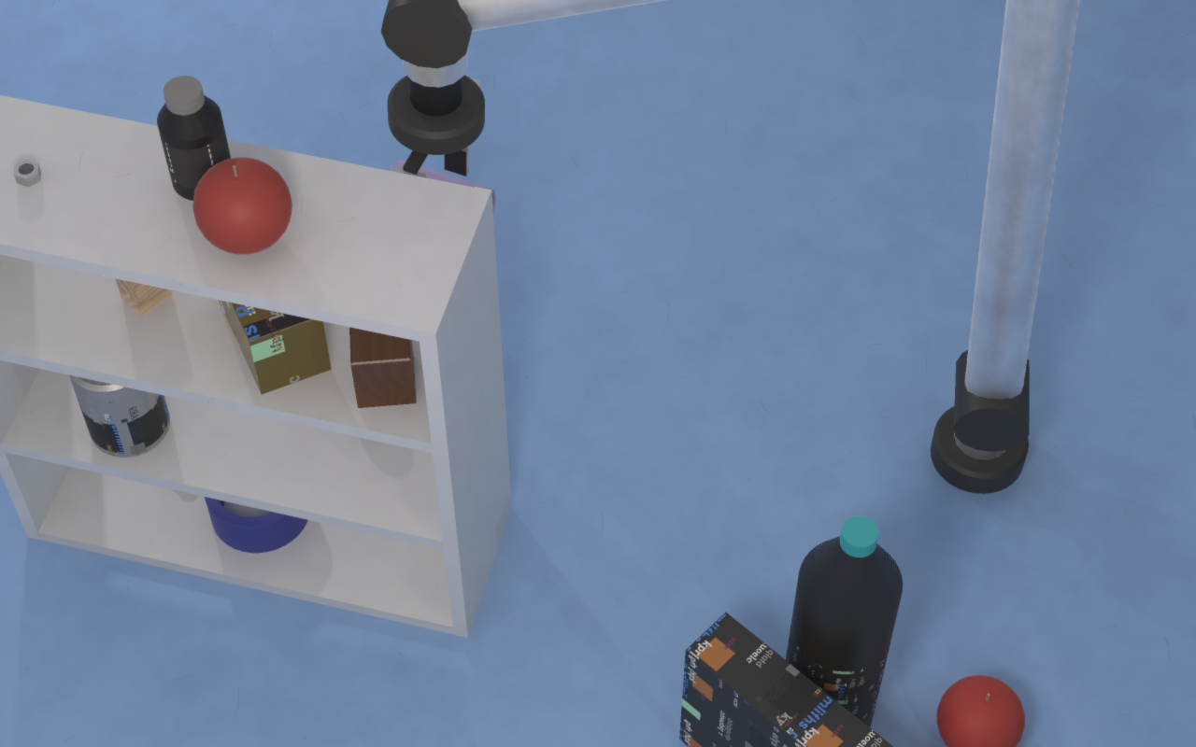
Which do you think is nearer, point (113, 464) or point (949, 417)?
point (113, 464)

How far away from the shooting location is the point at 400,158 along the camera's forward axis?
2316mm

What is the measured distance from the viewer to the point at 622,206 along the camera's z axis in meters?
2.27

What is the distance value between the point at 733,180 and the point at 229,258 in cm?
82.7

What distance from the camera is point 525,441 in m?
2.08

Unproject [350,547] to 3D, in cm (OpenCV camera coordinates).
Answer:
(-24.2, 17.0, 198.9)

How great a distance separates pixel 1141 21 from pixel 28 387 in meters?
1.38

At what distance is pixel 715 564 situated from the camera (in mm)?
1993

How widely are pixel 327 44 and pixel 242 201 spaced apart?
35.72 inches

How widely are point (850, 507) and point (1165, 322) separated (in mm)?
425

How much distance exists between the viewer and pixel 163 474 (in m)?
1.86

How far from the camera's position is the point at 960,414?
1956 mm

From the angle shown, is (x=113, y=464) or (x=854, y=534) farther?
(x=113, y=464)

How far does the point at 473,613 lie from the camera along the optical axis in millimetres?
1946

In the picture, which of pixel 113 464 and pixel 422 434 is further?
pixel 113 464

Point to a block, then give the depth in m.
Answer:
(381,369), 1.670 m

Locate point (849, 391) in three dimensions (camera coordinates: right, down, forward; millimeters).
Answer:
(262, 19, 2119)

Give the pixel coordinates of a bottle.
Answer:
(846, 616)

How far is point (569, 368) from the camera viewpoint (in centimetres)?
213.7
